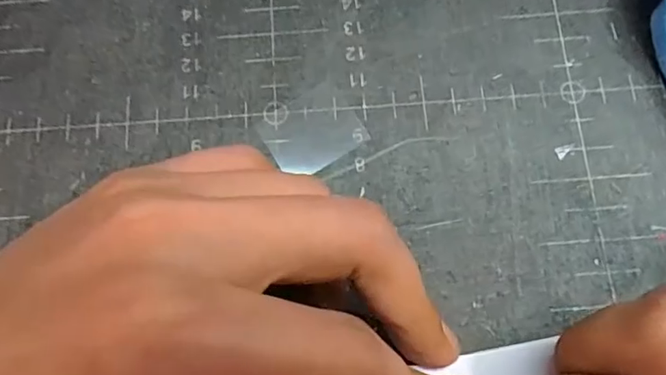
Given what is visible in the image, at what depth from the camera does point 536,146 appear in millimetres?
169

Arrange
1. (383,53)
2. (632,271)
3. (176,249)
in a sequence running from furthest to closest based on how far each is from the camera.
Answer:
1. (383,53)
2. (632,271)
3. (176,249)

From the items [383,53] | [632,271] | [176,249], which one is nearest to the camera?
[176,249]

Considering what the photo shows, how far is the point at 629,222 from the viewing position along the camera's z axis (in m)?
0.162

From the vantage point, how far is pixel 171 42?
18.1 cm

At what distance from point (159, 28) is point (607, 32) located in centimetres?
15.7

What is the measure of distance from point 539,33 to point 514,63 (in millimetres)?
15

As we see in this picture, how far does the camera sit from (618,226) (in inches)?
6.36

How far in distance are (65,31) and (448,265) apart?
0.156 m

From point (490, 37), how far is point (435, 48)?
0.064 feet

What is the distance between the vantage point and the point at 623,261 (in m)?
0.159

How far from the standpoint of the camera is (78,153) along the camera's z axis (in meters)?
0.171

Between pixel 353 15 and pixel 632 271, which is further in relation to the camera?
pixel 353 15

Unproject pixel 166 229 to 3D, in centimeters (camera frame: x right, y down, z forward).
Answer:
(-3.3, 0.8, 10.3)

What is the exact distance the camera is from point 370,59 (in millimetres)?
178

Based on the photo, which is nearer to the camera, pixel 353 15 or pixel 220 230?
pixel 220 230

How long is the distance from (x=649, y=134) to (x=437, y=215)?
0.248 feet

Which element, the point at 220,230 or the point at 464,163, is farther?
the point at 464,163

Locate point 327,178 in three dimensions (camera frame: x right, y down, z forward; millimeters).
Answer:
(-2, -3, 167)

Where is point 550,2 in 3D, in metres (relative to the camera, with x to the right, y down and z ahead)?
(0.077, -0.066, 0.183)

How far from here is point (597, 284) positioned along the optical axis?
6.19 inches

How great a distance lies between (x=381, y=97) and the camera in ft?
0.573
